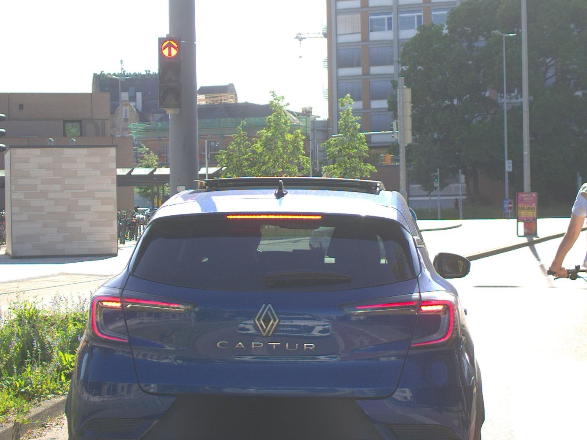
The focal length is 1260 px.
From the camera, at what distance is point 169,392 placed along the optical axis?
16.3 ft

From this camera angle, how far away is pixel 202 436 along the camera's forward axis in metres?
4.92

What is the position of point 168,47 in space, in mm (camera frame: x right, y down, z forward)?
(-1391, -1906, 13973)

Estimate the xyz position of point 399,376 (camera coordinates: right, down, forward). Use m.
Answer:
(0.42, 0.61, 4.97)

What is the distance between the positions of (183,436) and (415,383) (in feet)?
3.11

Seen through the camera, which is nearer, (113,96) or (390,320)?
(390,320)

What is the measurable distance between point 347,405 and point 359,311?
369mm

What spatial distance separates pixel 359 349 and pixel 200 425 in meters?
0.70

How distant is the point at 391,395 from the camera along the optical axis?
4913mm

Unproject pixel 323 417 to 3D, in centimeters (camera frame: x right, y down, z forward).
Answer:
(12, 78, 497)

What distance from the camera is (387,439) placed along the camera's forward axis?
4.98m

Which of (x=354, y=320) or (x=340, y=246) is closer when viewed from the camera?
(x=354, y=320)

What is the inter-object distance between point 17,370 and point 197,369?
4.57 m

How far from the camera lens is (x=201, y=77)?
14344 millimetres

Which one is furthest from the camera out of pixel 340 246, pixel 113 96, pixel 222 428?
pixel 113 96

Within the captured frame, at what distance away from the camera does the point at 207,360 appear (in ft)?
16.3

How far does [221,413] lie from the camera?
5053mm

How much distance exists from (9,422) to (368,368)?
3485 mm

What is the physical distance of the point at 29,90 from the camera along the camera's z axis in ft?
227

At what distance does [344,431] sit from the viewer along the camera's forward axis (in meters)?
4.94

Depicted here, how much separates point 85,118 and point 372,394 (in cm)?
6649

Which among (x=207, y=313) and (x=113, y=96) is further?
(x=113, y=96)

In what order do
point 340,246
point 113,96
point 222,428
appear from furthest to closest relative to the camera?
point 113,96 > point 340,246 > point 222,428
